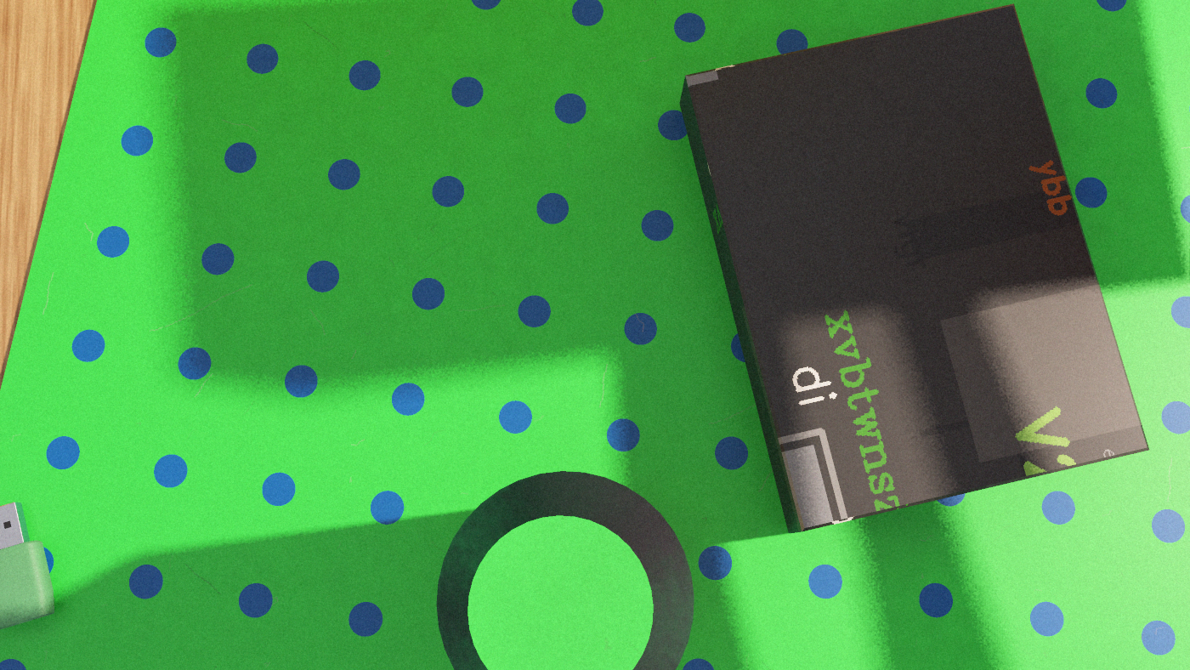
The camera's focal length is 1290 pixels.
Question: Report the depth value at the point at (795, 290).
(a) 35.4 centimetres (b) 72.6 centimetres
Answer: (a) 35.4 centimetres

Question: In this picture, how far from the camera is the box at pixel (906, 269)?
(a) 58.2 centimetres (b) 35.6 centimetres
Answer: (b) 35.6 centimetres

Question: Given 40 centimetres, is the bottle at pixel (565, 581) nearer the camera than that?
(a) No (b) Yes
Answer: (b) Yes

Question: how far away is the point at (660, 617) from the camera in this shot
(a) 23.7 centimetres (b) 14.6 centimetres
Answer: (a) 23.7 centimetres

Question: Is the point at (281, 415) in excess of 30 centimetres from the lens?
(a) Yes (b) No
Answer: (a) Yes

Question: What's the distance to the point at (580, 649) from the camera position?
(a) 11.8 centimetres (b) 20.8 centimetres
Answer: (b) 20.8 centimetres

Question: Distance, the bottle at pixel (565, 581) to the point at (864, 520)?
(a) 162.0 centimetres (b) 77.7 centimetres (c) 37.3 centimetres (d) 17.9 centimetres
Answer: (d) 17.9 centimetres

